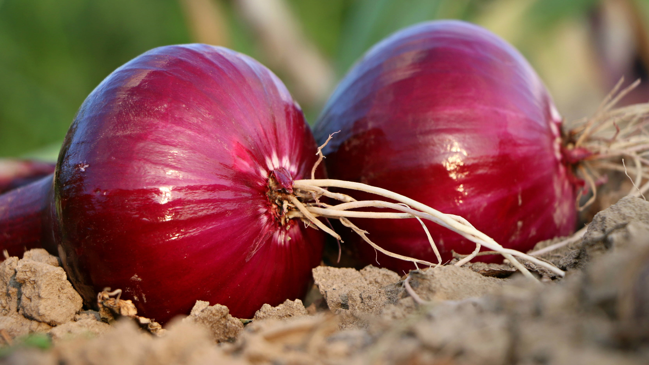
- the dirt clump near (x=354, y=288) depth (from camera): 6.5 inches.
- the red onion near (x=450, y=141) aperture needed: 2.9 inches.
